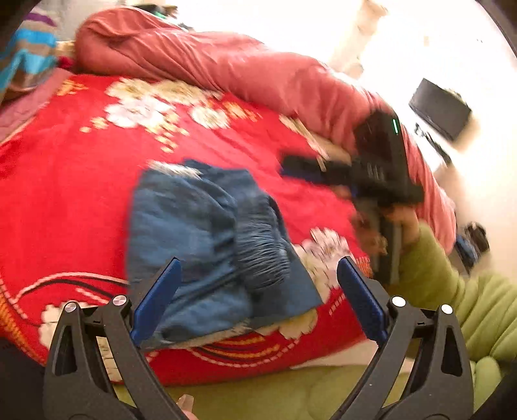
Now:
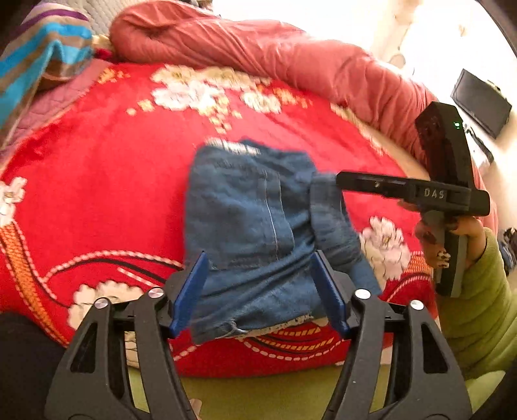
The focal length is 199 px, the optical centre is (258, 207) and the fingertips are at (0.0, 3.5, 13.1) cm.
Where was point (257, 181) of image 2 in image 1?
[190, 203]
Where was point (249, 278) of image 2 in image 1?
[180, 293]
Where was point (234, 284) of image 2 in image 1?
[174, 297]
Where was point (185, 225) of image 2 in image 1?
[131, 246]
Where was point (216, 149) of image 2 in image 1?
[157, 172]
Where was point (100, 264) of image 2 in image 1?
[61, 285]
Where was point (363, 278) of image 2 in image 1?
[301, 287]
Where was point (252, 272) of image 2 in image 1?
[184, 287]
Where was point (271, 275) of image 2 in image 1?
[195, 291]
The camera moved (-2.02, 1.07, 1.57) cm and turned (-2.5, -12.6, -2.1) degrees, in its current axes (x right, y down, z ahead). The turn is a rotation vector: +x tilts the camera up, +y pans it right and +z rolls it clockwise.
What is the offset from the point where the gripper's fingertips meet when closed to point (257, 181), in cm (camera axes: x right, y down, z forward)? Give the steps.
Same point in image 1: (190, 203)
Lens distortion: too large to triangulate
Depth by eye ≈ 18.2 cm
Right of the camera = (x - centre x) * depth / focal length = (257 - 258) * 18.2 / 199 = -0.1 cm
Down from the camera = (y - centre y) * depth / focal length = (181 - 207) * 18.2 / 199 = -2.4 cm
Offset = (right, down, depth) - fingertips = (-0.1, -2.4, 18.2) - (0.0, 3.5, 13.1) = (-0.1, -5.9, 5.1) cm
Between the fingers? no
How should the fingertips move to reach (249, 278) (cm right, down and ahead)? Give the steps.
Same point in image 1: (180, 293)
Lens distortion: too large to triangulate
Depth by eye ≈ 13.0 cm
Right of the camera ≈ -0.6 cm
Down from the camera ≈ 4.9 cm
Offset = (right, down, depth) - fingertips = (-0.6, 4.9, 13.0) - (0.0, 3.5, 13.1) = (-0.6, 1.4, -0.1) cm
Between the fingers? maybe
